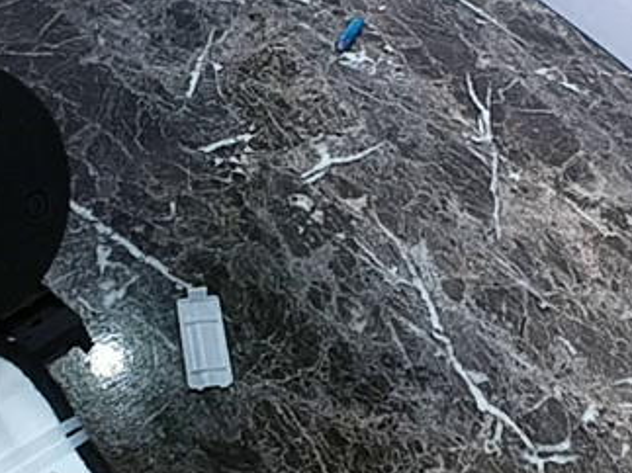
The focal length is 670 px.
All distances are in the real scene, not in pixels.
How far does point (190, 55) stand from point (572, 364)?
1.171 feet

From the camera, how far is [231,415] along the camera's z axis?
0.340 meters

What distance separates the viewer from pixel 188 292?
37.6cm

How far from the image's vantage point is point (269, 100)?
48.5 cm

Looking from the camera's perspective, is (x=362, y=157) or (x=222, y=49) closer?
(x=362, y=157)

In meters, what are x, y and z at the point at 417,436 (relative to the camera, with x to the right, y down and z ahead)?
(0.055, 0.108, 0.347)

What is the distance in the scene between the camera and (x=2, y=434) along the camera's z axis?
6.86 inches

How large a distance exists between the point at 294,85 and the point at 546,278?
232 mm

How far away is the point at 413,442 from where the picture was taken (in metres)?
0.344

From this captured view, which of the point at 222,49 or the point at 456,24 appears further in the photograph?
the point at 456,24

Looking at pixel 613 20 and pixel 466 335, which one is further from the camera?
pixel 613 20

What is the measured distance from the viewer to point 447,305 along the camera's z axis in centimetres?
39.9

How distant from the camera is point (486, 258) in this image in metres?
0.425

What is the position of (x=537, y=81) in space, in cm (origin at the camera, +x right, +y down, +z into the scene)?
(19.2, -13.4, 54.9)

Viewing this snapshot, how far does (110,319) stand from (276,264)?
10.3 cm

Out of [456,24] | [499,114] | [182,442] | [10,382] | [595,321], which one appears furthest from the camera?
[456,24]

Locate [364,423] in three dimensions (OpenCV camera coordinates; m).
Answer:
(0.027, 0.100, 0.348)

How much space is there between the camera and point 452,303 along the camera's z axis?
1.315 feet

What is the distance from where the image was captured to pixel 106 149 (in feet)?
1.429

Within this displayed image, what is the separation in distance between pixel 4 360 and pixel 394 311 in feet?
0.806

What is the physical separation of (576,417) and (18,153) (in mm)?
341

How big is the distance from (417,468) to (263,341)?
0.110 meters

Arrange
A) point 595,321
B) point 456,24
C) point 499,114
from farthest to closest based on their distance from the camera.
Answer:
point 456,24 > point 499,114 > point 595,321
